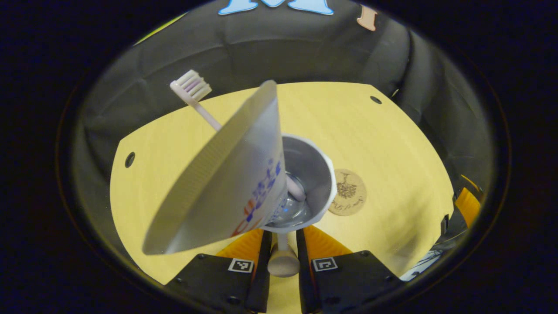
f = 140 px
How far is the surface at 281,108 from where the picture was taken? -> 33.5 cm
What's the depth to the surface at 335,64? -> 41.8 cm
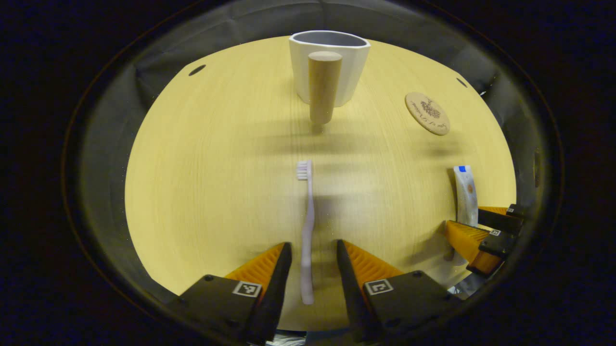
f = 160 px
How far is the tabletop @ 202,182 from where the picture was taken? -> 14.5 cm
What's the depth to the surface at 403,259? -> 12.3 cm
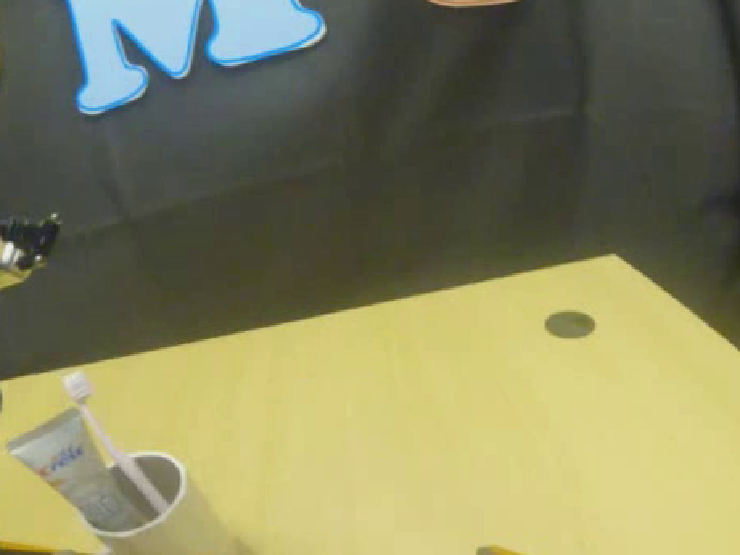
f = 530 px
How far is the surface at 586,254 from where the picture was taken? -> 70.6 cm
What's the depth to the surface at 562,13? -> 57.1 cm
